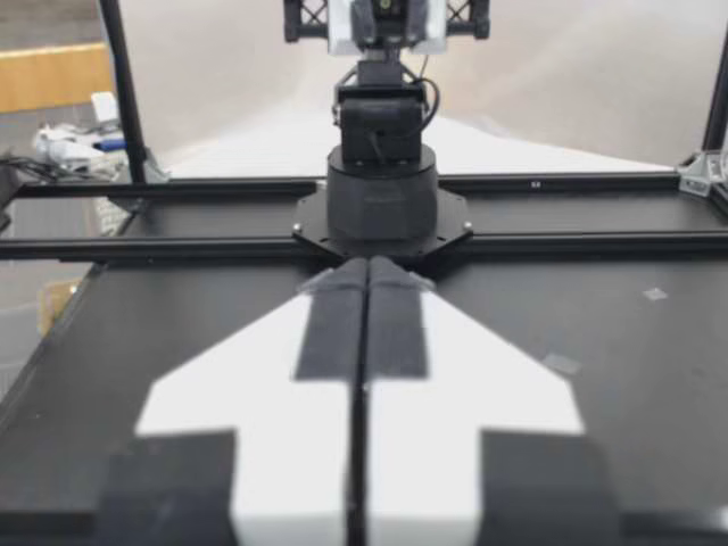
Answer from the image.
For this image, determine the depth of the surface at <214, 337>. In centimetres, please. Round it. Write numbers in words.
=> sixty-seven centimetres
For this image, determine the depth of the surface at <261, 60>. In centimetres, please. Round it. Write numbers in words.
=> ninety-nine centimetres
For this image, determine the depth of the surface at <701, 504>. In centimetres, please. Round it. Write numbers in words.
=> forty-nine centimetres
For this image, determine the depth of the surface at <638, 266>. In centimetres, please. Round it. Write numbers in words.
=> seventy-nine centimetres
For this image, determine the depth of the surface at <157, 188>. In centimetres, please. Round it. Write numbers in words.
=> ninety-six centimetres
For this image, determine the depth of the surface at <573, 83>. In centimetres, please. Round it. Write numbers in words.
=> one hundred two centimetres
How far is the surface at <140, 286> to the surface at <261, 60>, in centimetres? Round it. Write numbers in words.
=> thirty-nine centimetres
